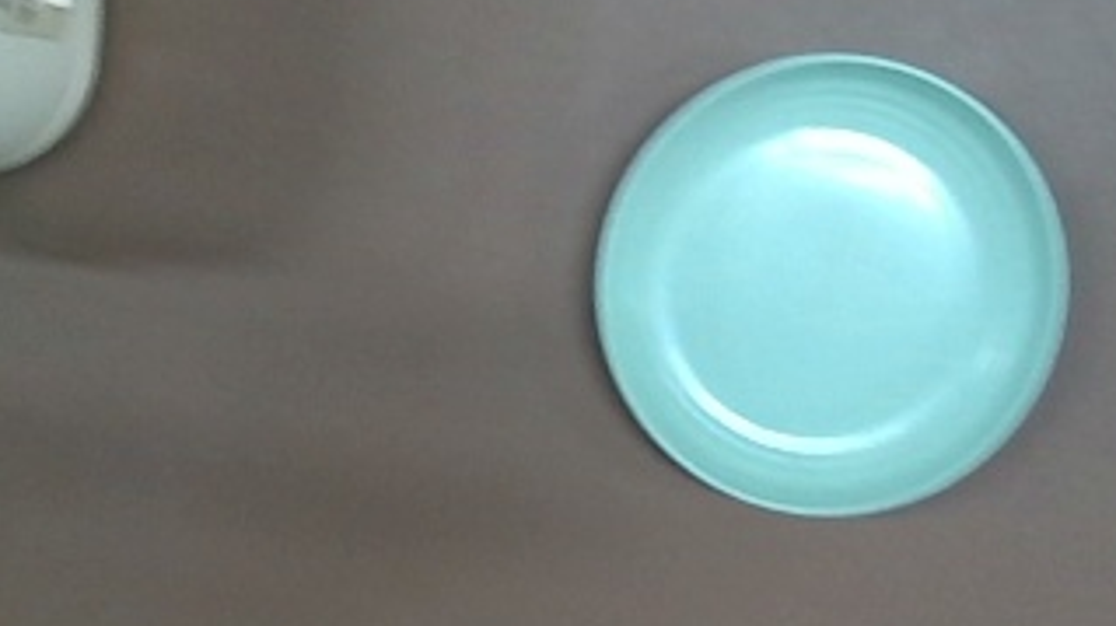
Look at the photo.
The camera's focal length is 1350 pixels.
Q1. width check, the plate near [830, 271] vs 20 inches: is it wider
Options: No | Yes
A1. No

